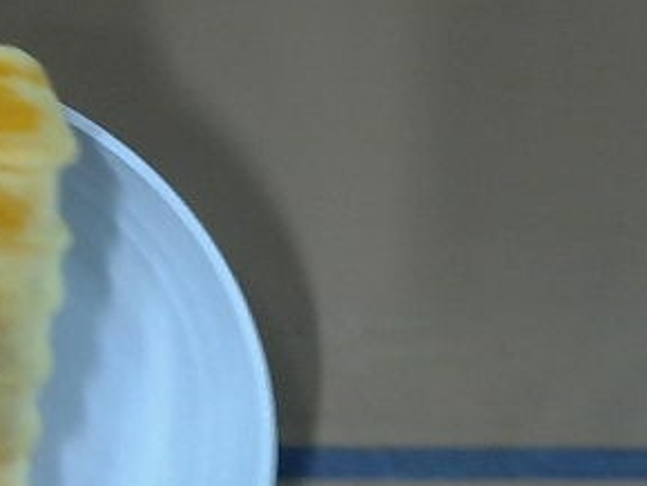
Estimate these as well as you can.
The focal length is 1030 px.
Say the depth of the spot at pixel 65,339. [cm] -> about 28.1 centimetres
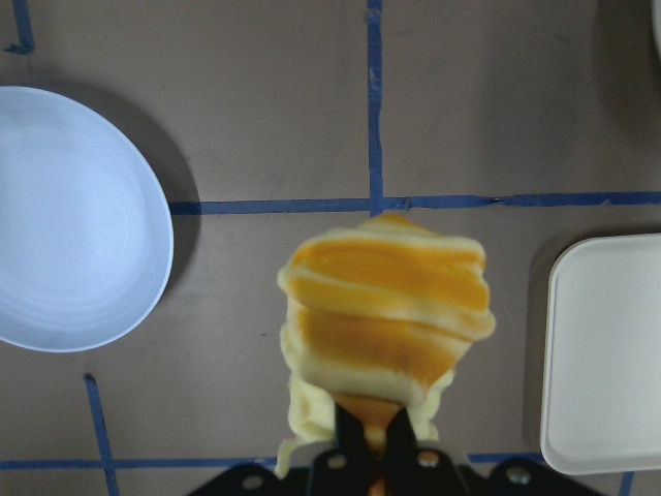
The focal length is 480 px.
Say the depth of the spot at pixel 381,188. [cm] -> about 36.5 centimetres
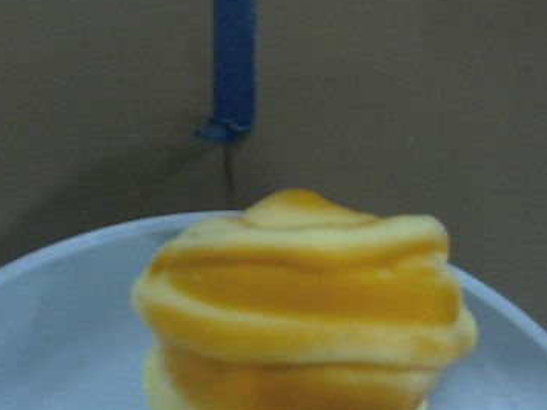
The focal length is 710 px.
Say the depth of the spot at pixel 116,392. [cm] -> about 17.7 centimetres
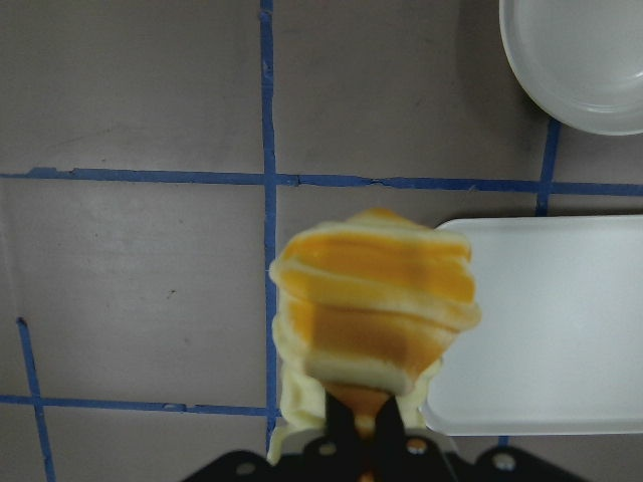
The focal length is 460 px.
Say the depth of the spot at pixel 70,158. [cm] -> about 40.8 centimetres
